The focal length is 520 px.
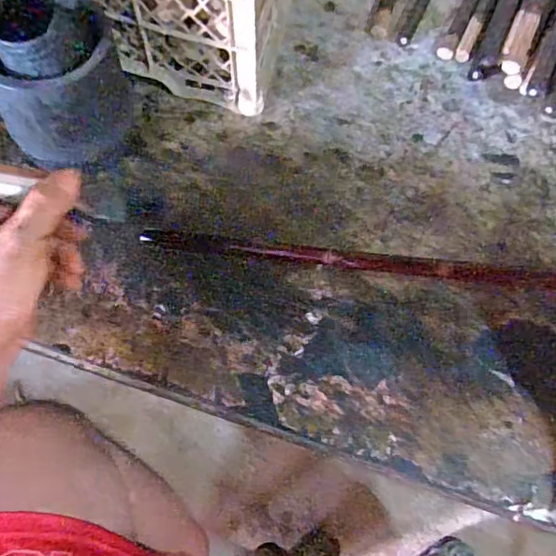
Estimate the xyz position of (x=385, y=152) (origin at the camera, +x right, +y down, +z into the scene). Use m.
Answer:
(0.096, -0.108, 0.494)

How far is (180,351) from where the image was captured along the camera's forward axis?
1.354 feet

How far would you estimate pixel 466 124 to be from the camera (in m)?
0.51

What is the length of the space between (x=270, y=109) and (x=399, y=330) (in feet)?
0.79

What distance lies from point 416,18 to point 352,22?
2.40 inches

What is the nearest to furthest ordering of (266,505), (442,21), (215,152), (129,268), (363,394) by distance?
(363,394)
(129,268)
(215,152)
(442,21)
(266,505)

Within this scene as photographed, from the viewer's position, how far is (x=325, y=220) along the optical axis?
46.7cm

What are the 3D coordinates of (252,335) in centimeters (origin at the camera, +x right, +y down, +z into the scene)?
(-2.2, 5.0, 42.2)

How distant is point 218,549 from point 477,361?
0.45 metres

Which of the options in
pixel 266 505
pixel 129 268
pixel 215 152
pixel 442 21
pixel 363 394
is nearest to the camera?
pixel 363 394

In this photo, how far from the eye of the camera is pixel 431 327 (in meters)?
0.42

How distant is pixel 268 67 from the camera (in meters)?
0.53

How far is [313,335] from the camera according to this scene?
424 millimetres

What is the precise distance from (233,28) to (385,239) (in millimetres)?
205

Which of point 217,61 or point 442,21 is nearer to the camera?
point 217,61

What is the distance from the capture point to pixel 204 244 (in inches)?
17.86

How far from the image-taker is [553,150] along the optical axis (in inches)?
19.33

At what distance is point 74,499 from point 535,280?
445 millimetres

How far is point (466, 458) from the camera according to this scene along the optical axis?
1.251 ft

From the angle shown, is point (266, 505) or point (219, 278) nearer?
point (219, 278)

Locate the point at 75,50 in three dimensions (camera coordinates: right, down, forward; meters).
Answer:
(-0.148, -0.161, 0.403)

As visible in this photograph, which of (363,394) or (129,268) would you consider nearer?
(363,394)

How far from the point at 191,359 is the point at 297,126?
240 mm
